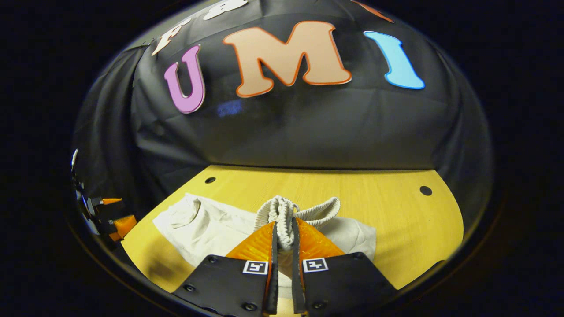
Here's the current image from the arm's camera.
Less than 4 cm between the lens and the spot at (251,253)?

no

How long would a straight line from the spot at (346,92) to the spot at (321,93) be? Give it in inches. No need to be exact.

Looks like 3 in.

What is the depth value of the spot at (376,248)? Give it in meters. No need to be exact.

That's 0.21 m.

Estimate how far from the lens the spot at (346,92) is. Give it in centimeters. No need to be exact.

That's 33 cm.

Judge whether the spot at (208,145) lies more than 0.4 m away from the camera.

yes

